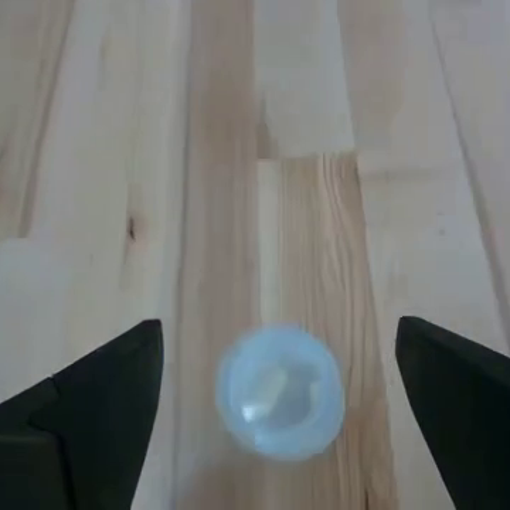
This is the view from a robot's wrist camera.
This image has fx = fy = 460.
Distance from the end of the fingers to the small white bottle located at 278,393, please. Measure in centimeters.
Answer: around 1.3 cm
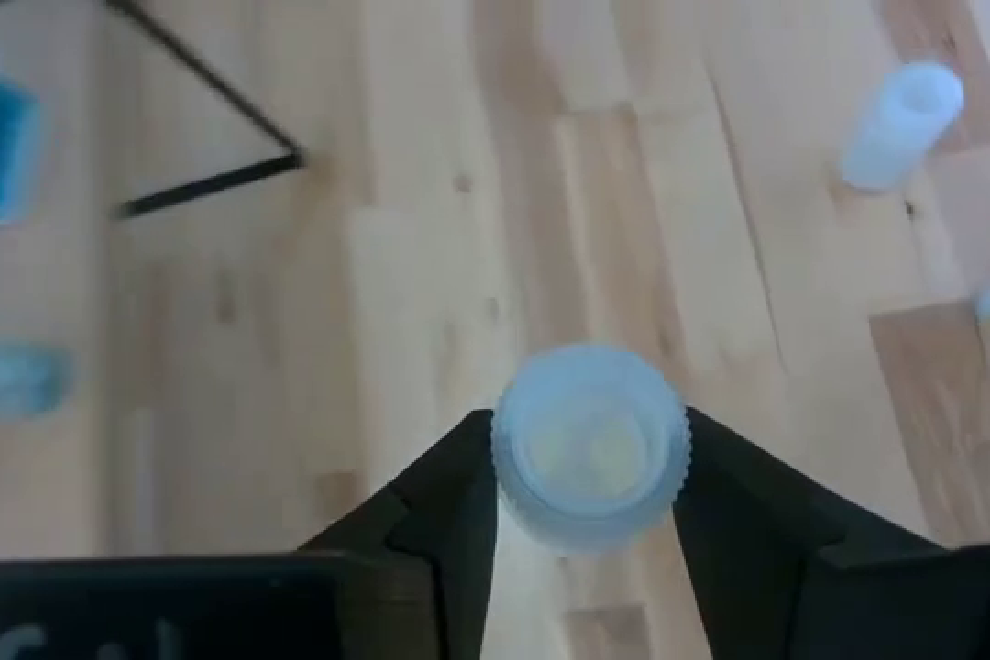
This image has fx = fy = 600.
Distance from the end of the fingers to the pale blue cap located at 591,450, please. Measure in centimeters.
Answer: around 2.3 cm
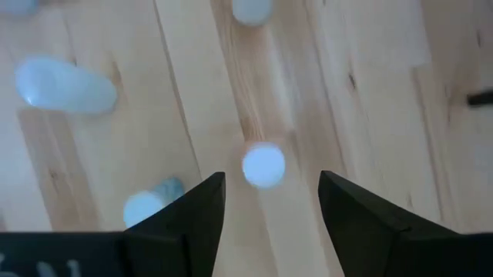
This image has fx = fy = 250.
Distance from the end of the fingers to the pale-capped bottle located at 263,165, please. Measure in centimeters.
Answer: around 4.6 cm
